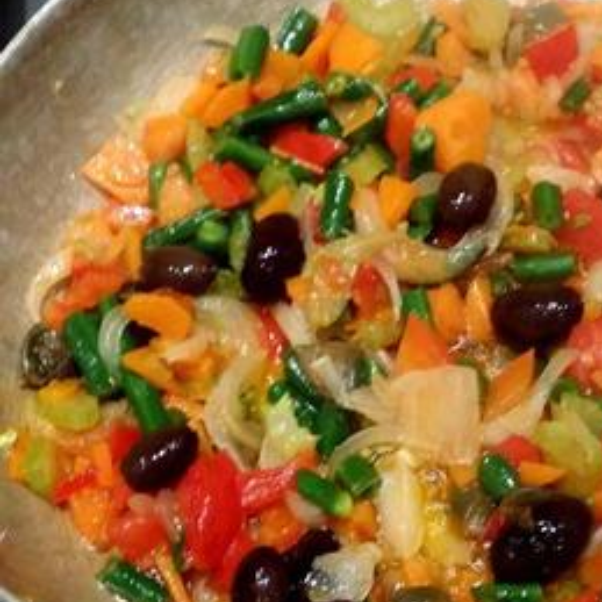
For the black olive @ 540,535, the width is 1.9 cm.
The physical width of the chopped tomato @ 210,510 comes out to 1.4 cm.
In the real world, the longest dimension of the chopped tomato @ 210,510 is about 2.5 cm.
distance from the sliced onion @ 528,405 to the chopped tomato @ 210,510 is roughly 7.4 cm
